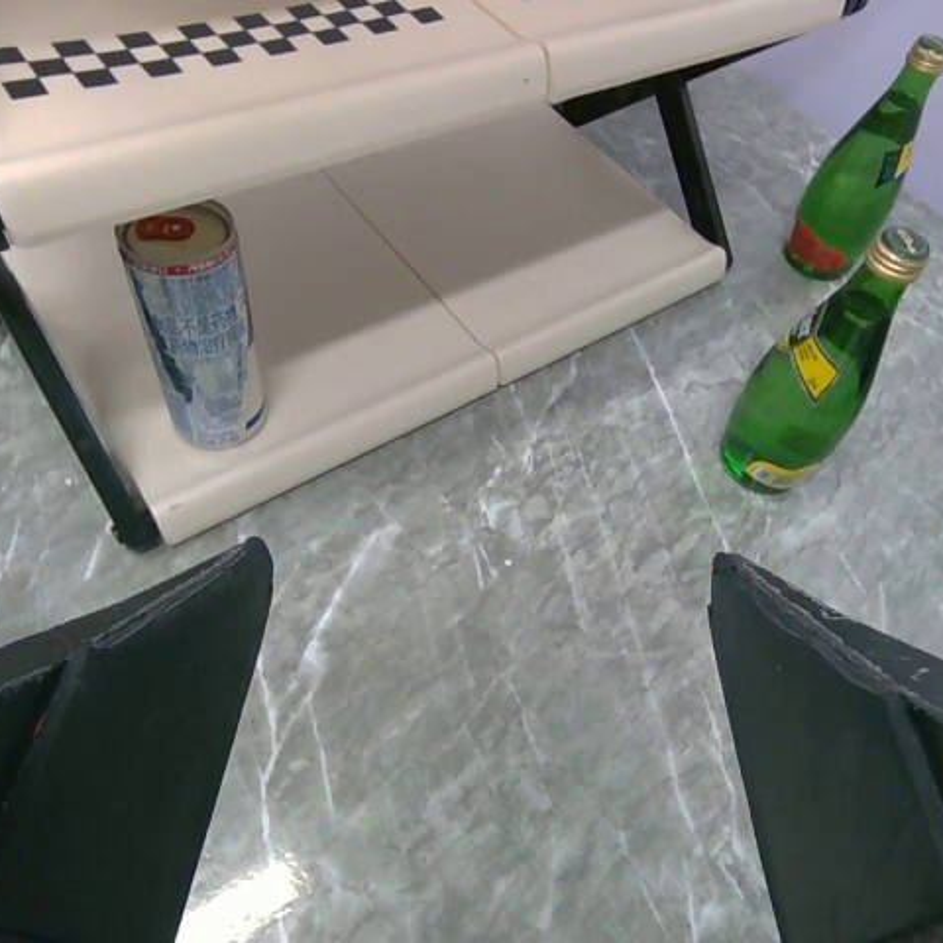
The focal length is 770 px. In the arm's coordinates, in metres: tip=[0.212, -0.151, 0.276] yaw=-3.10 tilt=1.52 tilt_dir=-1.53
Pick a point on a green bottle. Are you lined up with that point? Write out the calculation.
Green bottle: at (806, 391)
Where the gripper would land if it went straight down: (419, 848)
Offset right in the image ≈ 0.192 m
Offset up in the image ≈ 0.226 m
Image right, in the arm's axes = (cos(yaw), sin(yaw)) = (cos(-3.10), sin(-3.10)) = (-0.999, -0.042)
Image up, in the arm's axes = (-sin(yaw), cos(yaw)) = (0.042, -0.999)
Move = offset right · image right + offset up · image up = 0.192 · (-0.999, -0.042) + 0.226 · (0.042, -0.999) = (-0.182, -0.234) m
Target = tip + move = (0.212, -0.151) + (-0.182, -0.234) = (0.030, -0.385) m
Distance to move = √((-0.182)² + (-0.234)²) = 0.296 m
Lined up (within 0.02 m)? 0.296 ≥ 0.02, so no
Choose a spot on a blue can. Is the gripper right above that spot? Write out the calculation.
Blue can: at (181, 254)
Where the gripper would land if it went straight down: (419, 848)
Offset right in the image ≈ -0.133 m
Offset up in the image ≈ 0.204 m
Image right, in the arm's axes = (cos(yaw), sin(yaw)) = (cos(-3.10), sin(-3.10)) = (-0.999, -0.042)
Image up, in the arm's axes = (-sin(yaw), cos(yaw)) = (0.042, -0.999)
Move = offset right · image right + offset up · image up = -0.133 · (-0.999, -0.042) + 0.204 · (0.042, -0.999) = (0.141, -0.198) m
Target = tip + move = (0.212, -0.151) + (0.141, -0.198) = (0.353, -0.349) m
Distance to move = √(0.141² + (-0.198)²) = 0.243 m
Lined up (within 0.02 m)? 0.243 ≥ 0.02, so no
